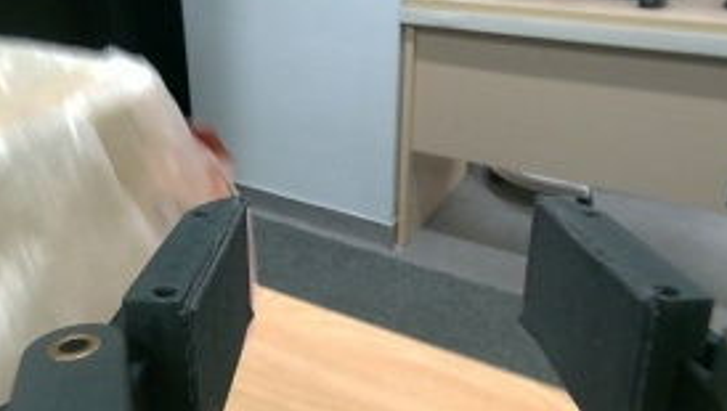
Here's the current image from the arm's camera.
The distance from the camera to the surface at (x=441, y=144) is 158.5 centimeters.
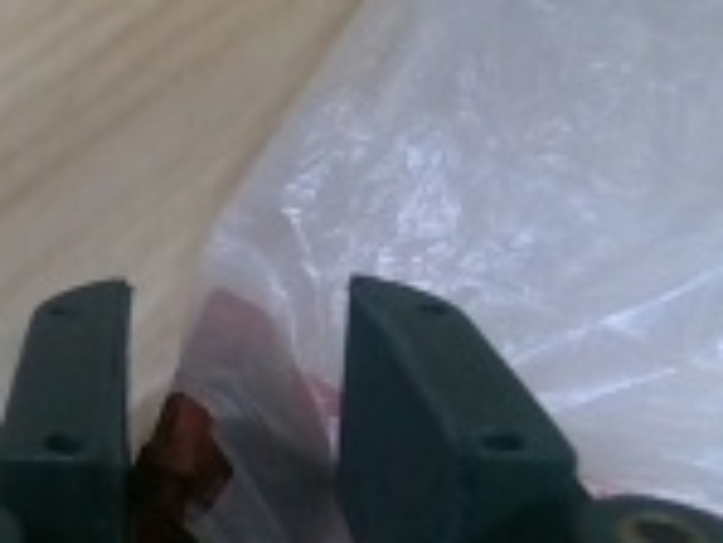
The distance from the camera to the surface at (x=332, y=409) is 10.2 centimeters.
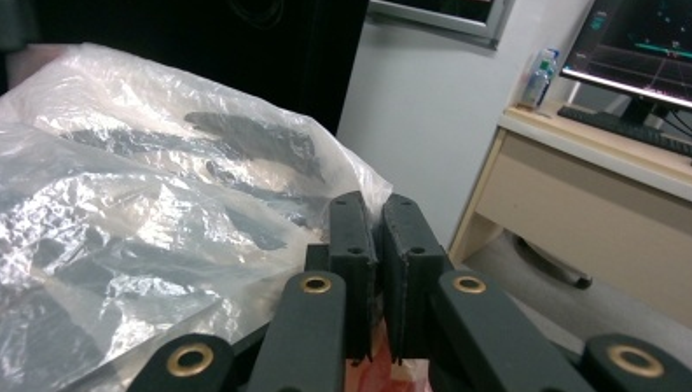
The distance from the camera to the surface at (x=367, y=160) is 180.1 centimeters.
